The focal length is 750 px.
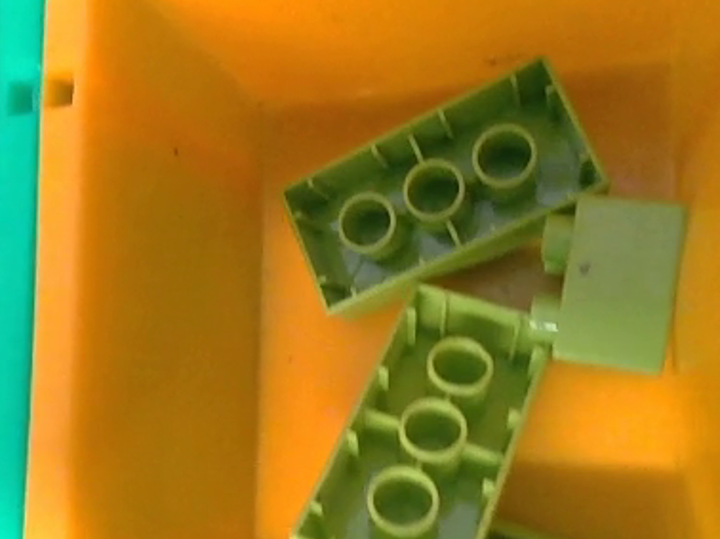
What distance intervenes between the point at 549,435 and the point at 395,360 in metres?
0.042

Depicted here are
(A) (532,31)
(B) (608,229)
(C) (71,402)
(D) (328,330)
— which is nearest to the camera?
(C) (71,402)

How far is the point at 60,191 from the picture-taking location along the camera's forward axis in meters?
0.127

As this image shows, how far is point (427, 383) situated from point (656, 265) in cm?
4.8

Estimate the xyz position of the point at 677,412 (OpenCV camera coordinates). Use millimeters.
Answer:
(68, 31, 166)

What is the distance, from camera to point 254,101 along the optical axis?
0.647 ft

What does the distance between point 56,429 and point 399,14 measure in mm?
107

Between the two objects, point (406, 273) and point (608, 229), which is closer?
point (608, 229)

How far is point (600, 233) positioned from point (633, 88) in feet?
0.158

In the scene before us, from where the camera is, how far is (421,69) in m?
0.182

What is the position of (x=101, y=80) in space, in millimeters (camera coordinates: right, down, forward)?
(-47, -34, 135)

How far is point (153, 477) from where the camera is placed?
5.71 inches

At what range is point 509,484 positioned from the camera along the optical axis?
0.173 meters

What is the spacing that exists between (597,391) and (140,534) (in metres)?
0.103

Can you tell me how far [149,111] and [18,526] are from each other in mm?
83

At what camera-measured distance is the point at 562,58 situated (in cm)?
17.9

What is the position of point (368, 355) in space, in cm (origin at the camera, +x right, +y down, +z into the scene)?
(0.2, 2.1, 18.7)

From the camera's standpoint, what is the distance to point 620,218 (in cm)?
14.7

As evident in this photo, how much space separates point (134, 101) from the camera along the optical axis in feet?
0.474

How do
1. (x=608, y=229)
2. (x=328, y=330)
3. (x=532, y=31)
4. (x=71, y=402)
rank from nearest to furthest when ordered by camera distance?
(x=71, y=402) < (x=608, y=229) < (x=532, y=31) < (x=328, y=330)

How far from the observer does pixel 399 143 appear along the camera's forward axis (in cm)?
17.3

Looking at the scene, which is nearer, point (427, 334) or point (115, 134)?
point (115, 134)

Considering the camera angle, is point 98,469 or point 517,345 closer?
point 98,469
